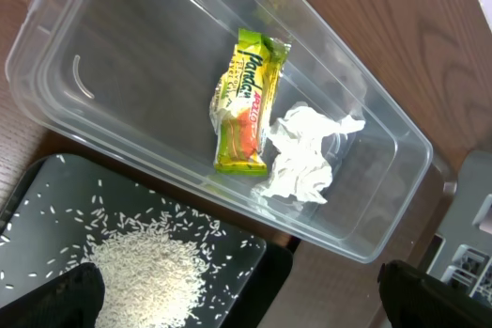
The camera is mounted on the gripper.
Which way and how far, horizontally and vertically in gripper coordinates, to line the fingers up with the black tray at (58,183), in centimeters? left 14.1, down 4.2
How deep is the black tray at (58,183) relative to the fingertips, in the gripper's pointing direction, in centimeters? 13.7
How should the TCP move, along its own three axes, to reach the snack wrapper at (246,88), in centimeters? right 0.6, up 2.2, forward 18.2
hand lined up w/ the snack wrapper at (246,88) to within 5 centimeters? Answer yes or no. Yes.
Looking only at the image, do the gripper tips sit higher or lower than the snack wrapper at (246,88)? Lower.
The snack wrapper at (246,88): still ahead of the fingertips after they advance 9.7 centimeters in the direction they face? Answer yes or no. Yes.
